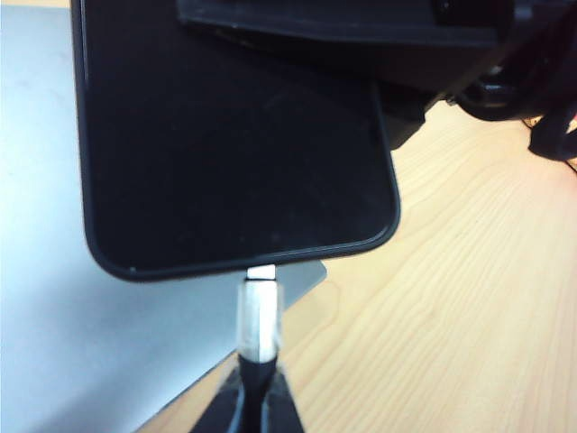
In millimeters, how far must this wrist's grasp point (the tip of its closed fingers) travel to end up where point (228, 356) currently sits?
90

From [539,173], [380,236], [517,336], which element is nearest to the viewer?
[380,236]

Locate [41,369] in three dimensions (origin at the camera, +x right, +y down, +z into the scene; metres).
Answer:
(-0.086, 0.051, 0.138)

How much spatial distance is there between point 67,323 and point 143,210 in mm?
83

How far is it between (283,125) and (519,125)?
69.5 cm

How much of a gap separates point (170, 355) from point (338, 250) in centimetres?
9.6

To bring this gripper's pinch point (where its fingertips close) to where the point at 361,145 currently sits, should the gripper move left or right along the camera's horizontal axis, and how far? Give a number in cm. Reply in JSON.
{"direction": "right", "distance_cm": 2.7}

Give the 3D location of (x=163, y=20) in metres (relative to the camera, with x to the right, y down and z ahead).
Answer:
(-0.034, -0.051, 0.107)

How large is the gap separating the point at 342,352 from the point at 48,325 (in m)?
0.145

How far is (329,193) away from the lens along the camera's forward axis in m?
0.105

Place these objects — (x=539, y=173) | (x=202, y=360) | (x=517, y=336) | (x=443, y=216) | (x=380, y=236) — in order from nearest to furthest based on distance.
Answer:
(x=380, y=236) < (x=202, y=360) < (x=517, y=336) < (x=443, y=216) < (x=539, y=173)

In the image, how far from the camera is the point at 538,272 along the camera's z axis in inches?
15.71

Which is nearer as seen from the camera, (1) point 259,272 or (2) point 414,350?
(1) point 259,272

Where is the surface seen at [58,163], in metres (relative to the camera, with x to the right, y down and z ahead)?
(-0.108, -0.025, 0.187)

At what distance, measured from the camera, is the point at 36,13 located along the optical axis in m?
0.238

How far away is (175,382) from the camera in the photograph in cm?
15.8

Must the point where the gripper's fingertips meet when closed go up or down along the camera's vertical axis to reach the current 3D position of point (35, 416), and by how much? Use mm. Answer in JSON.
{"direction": "down", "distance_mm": 25}

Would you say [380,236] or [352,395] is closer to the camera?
[380,236]

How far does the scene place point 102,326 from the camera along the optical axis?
0.511 ft

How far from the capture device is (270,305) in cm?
10.1

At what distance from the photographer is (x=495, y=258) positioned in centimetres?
37.5

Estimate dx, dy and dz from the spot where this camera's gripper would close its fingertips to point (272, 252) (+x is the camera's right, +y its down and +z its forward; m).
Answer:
(0.004, -0.030, 0.004)

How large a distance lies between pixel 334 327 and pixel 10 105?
19.9cm

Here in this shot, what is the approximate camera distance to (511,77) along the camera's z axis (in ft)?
0.427

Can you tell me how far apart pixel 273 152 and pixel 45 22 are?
21.5 cm

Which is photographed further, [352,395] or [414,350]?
[414,350]

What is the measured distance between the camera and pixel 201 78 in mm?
106
